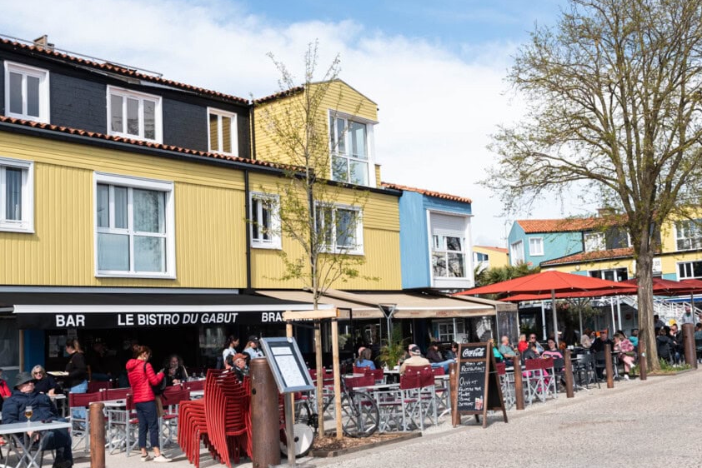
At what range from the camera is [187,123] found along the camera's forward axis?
20.9 m

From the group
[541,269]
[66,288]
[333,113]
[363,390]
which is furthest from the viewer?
[541,269]

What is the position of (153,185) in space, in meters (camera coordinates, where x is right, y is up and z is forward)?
(-4.24, 1.05, 17.94)

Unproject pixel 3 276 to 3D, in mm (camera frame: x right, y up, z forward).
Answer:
(-6308, -768, 15253)

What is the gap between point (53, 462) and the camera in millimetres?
10080

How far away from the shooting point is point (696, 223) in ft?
102

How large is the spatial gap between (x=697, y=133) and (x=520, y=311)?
1038 inches

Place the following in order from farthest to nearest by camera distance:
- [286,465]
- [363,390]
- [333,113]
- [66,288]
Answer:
[333,113], [66,288], [363,390], [286,465]

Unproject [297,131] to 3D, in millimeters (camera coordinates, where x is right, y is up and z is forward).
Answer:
(-899, 1711, 13904)

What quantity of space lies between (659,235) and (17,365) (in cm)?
1757

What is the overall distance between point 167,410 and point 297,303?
5222mm

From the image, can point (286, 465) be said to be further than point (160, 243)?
No

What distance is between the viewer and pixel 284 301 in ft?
58.5

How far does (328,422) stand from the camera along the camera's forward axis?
1455 centimetres

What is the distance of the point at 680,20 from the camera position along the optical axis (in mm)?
21273

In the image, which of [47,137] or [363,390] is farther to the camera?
[47,137]

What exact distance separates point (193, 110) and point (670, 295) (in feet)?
58.1

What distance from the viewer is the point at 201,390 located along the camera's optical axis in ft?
42.6

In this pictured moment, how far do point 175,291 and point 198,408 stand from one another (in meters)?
7.63

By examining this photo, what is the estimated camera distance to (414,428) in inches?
509

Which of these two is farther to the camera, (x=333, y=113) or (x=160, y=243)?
(x=333, y=113)

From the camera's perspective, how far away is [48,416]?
960 cm

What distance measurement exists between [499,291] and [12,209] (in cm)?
1163
